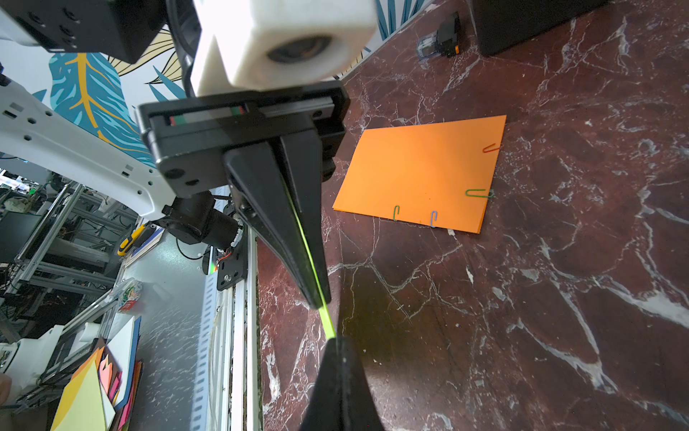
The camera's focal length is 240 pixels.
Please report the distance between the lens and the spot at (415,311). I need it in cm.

26 centimeters

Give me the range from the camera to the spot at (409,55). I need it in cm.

45 centimeters

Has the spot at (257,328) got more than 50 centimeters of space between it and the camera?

No

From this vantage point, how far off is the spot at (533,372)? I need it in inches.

8 inches

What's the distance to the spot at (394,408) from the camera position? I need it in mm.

236 millimeters

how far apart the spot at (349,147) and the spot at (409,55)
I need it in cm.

20 centimeters

